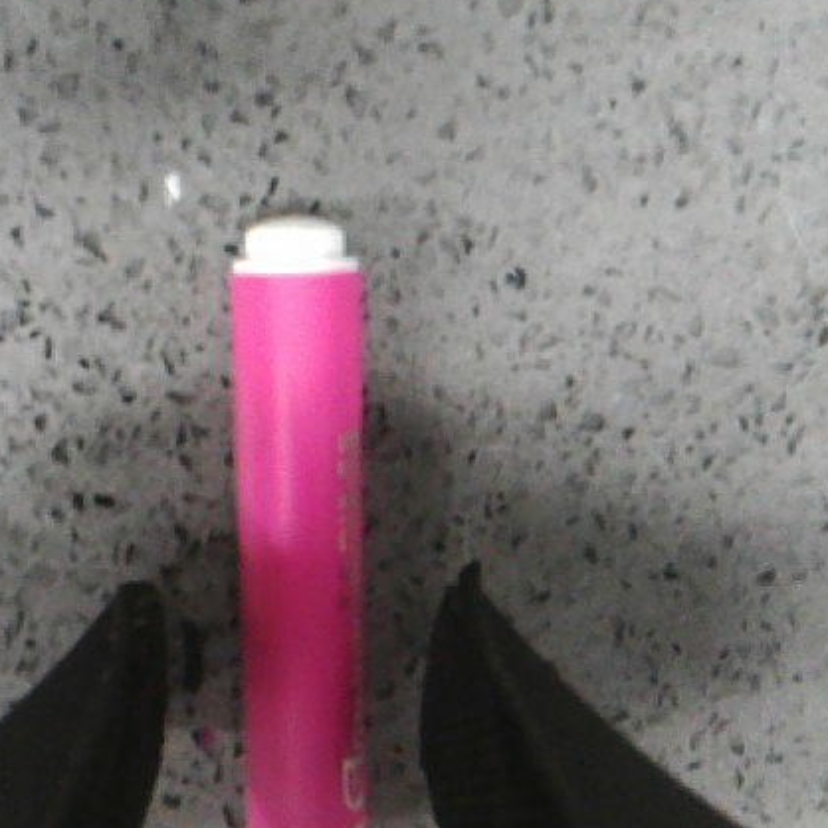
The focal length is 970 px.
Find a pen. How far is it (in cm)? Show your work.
Location: (300, 575)
Opposite edges: (240, 555), (361, 554)
Size in the image = √((361 − 240)² + (555 − 554)²) = 121 px
Real size ≈ 1.5 cm
Depth = focal length × real size / size in the image = 970 × 1.5 / 121 = 12.0 cm
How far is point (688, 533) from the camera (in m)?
0.134
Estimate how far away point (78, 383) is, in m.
0.122
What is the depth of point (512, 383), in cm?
12.9
